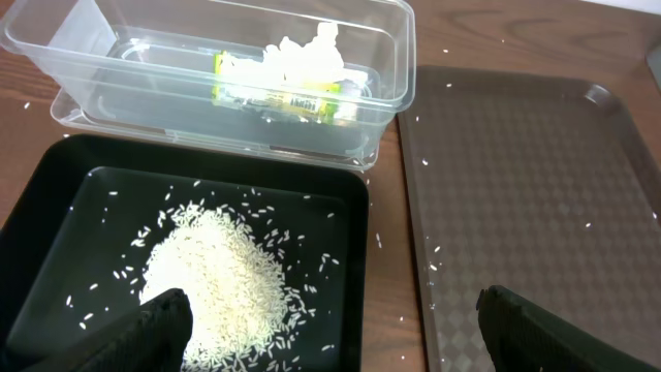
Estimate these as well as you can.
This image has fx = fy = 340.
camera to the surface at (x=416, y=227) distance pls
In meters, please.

It's 0.33 m away.

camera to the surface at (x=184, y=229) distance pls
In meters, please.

It's 0.30 m away.

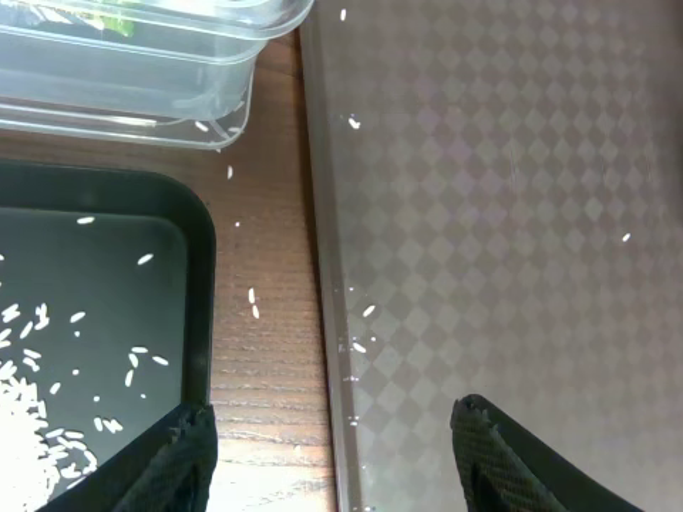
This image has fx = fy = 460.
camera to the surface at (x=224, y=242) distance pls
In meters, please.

It's 0.21 m away.

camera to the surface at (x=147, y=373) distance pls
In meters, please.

It's 0.20 m away.

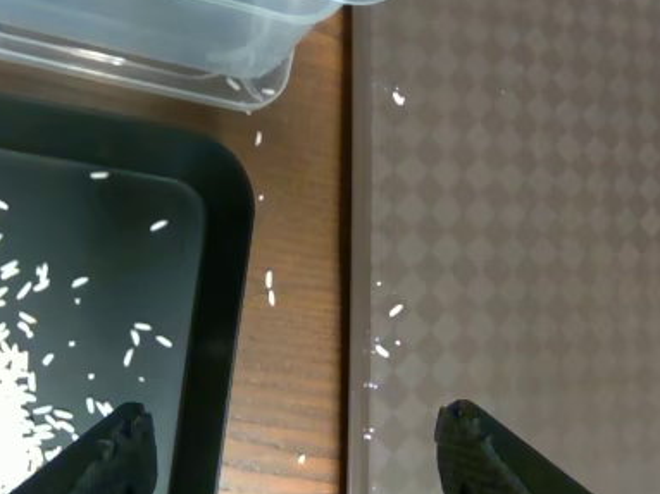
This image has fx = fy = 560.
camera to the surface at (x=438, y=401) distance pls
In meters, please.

It's 0.25 m away.

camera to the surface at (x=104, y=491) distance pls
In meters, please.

It's 0.07 m away.

